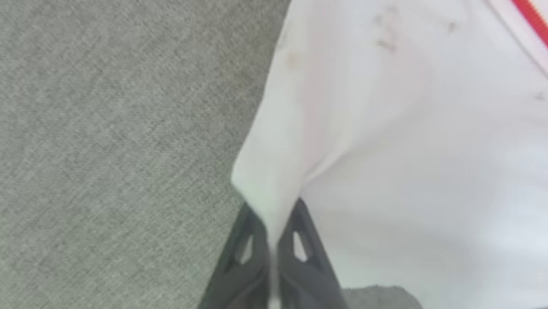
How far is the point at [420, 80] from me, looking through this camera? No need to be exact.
12 cm.

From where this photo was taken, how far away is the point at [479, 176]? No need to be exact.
12 cm.

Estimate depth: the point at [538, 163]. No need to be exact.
12 cm.

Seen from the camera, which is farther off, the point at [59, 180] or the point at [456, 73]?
The point at [59, 180].

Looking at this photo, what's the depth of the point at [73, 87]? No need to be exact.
14 cm.

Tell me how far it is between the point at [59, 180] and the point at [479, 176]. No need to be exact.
14 cm.

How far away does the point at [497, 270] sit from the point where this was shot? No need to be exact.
12 cm.

